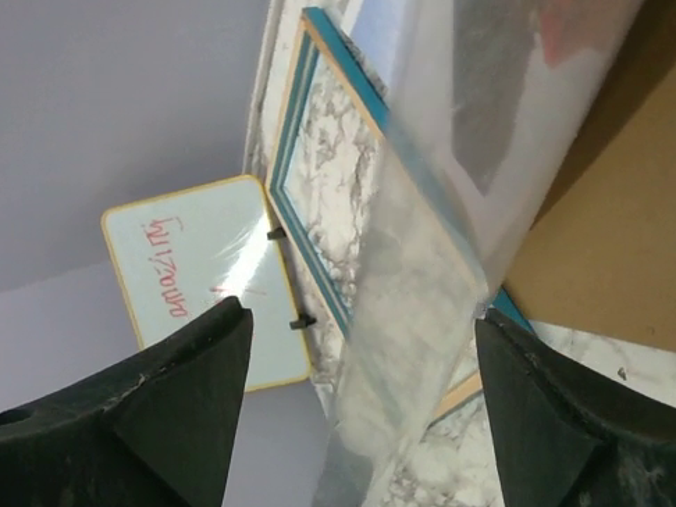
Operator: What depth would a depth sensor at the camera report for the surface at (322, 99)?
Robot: The photo places the surface at (322, 99) at a depth of 669 millimetres.
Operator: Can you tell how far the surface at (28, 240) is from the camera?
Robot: The surface at (28, 240) appears at a camera distance of 924 millimetres.
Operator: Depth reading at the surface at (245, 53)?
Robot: From the viewpoint of this photo, the surface at (245, 53) is 792 millimetres away.
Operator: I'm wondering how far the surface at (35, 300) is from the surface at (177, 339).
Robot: The distance separating the surface at (177, 339) and the surface at (35, 300) is roughly 1036 millimetres.
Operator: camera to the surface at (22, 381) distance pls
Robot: The distance from the camera to the surface at (22, 381) is 948 millimetres.
